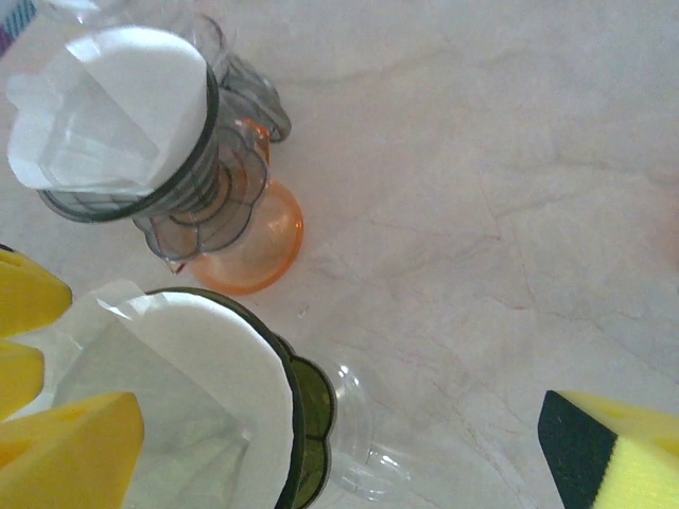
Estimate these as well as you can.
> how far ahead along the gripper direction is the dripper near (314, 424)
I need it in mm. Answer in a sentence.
Measured along the approach axis, the fingertips are short of the dripper near (314, 424) by 77 mm.
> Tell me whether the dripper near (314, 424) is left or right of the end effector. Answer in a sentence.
The side of the gripper that the dripper near (314, 424) is on is the left.
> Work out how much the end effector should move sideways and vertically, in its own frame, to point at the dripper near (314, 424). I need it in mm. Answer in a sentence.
The in-plane displacement from the gripper axis to the dripper near (314, 424) amounts to 12 mm to the left and 90 mm down.
